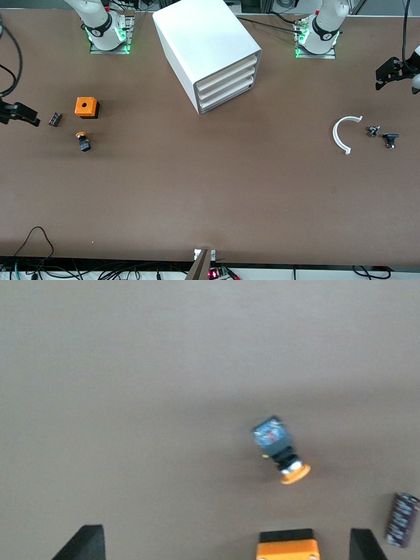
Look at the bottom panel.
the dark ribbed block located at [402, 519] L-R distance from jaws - Right 7.6 in
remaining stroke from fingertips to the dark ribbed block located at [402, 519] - 13.2 in
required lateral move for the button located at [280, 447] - Right
